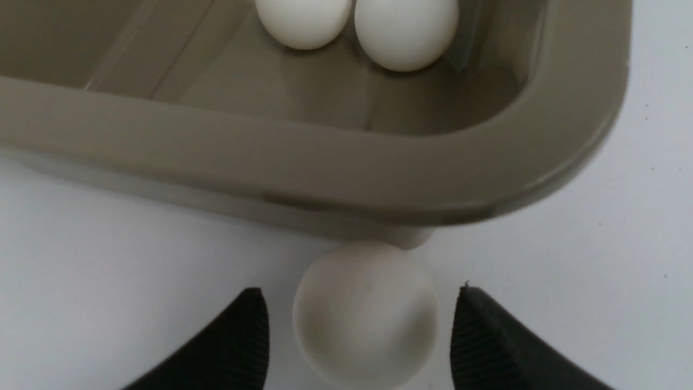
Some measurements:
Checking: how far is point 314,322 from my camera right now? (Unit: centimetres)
The camera is 12.7 cm from point 314,322.
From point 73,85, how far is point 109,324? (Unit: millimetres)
About 112 mm.
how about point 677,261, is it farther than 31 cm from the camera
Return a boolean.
false
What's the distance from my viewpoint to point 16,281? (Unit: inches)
It's roughly 7.1 in from the lens.
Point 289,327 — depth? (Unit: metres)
It's 0.156 m away.
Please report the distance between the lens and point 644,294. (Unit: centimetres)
That's 14.6 cm.
